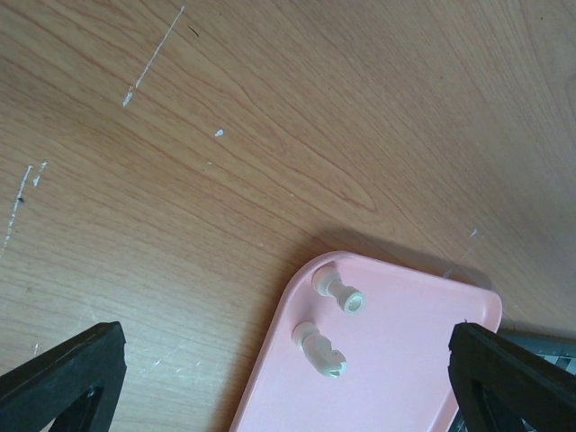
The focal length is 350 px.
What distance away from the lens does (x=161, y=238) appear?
0.537 feet

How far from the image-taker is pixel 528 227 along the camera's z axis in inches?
11.88

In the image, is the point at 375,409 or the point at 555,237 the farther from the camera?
the point at 555,237

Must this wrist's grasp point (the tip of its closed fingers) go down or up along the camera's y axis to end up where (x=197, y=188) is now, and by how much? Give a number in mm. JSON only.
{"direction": "up", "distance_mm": 48}

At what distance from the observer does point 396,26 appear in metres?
0.187

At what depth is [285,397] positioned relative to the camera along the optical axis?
22.7cm

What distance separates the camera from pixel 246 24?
0.502 ft

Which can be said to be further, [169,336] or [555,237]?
[555,237]

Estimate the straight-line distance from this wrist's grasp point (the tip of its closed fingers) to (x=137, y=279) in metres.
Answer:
0.098

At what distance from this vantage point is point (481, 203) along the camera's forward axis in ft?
0.865

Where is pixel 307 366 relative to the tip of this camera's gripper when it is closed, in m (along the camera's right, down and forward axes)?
(0.014, 0.062, 0.132)

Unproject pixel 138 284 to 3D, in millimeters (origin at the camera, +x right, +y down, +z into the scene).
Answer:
(-69, 32, 165)

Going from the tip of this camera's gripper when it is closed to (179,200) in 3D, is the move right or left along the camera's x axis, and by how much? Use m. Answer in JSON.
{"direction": "left", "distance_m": 0.049}

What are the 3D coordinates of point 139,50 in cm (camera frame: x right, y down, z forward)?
(-5.7, -6.6, 13.8)

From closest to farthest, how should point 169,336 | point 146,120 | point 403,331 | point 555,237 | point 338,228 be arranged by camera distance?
point 146,120, point 169,336, point 338,228, point 403,331, point 555,237

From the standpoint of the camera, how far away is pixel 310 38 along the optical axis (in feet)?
0.551

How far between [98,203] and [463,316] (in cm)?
28.3

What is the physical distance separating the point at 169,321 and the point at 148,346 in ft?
0.052

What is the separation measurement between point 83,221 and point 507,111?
27.2 cm

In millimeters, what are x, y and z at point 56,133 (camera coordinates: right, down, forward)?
(-88, -32, 134)

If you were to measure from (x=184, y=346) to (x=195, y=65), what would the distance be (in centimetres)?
13.9

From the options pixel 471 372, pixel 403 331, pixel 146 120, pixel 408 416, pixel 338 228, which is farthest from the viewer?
pixel 408 416

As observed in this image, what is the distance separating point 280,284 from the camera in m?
0.202

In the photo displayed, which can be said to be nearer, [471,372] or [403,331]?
[471,372]

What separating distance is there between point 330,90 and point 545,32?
7.00 inches

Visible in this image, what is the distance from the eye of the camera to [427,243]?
0.249 m

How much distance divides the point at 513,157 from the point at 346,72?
166 mm
